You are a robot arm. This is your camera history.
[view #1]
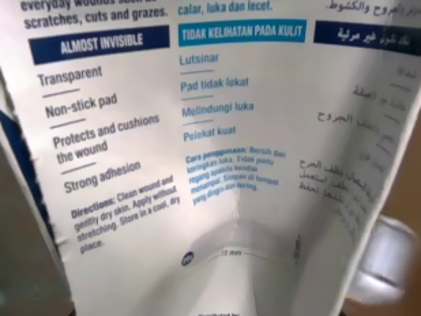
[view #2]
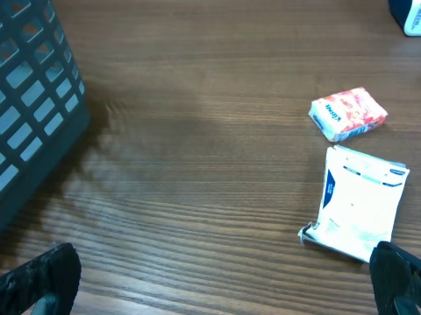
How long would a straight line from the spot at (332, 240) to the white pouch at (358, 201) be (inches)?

1.9

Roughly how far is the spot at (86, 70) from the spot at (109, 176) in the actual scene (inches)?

8.5

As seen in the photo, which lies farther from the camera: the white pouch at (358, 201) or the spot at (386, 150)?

spot at (386, 150)

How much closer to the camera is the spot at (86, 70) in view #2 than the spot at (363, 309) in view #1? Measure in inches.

10.6

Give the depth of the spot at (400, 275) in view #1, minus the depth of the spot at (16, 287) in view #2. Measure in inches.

29.7

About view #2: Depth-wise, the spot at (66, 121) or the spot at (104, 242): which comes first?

spot at (104, 242)

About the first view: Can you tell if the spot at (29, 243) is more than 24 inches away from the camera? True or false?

false

